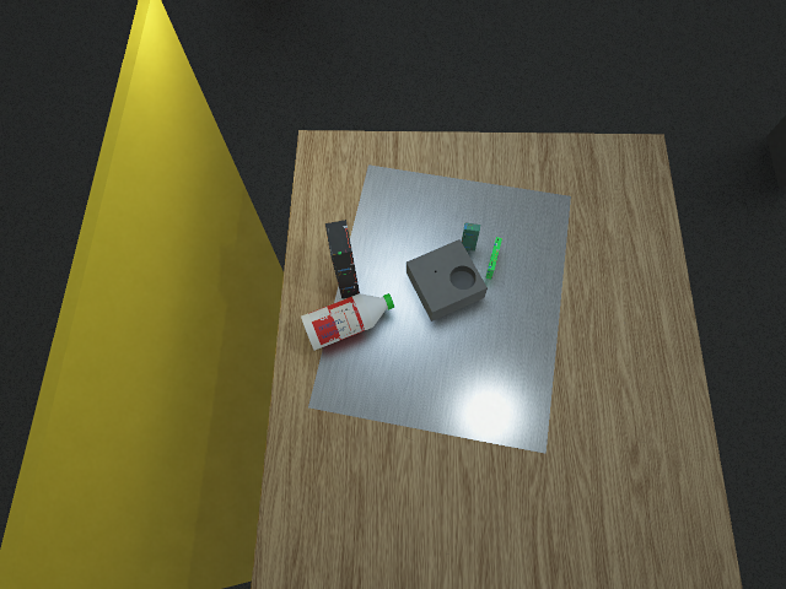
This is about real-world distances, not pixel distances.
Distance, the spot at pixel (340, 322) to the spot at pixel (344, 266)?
11 cm.

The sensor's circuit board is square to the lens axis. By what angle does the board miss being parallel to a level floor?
22°.

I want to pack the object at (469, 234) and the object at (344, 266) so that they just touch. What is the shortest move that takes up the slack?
22 cm.

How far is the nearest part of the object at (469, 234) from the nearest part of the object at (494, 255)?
3 cm.

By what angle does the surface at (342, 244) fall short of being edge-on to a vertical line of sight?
90°.

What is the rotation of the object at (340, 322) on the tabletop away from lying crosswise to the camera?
22°.

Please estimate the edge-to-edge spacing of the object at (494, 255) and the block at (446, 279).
2 cm.

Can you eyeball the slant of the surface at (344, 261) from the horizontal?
90°.

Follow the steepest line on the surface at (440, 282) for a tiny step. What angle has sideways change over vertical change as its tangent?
90°.

